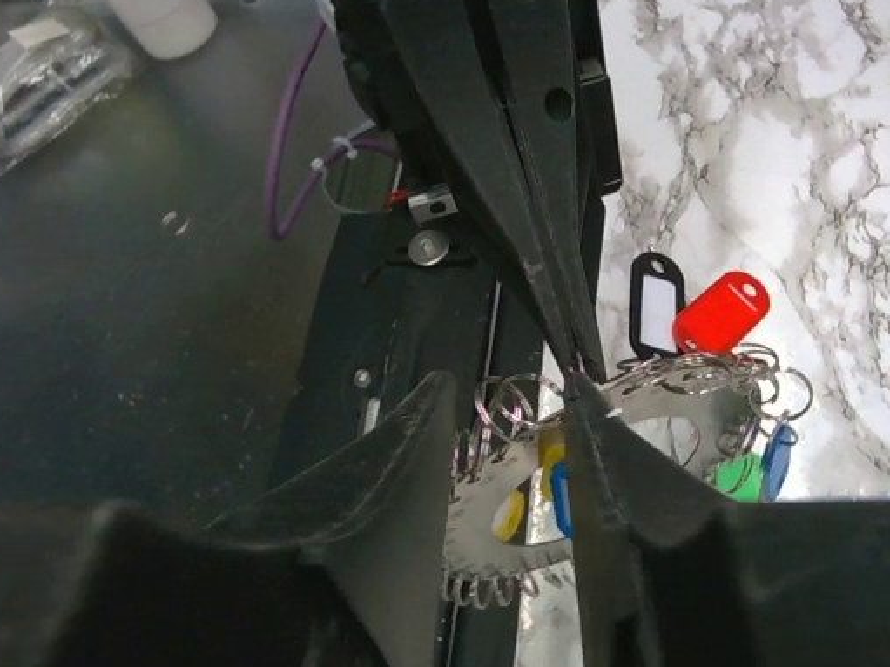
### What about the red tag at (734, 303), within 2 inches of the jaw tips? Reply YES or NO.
NO

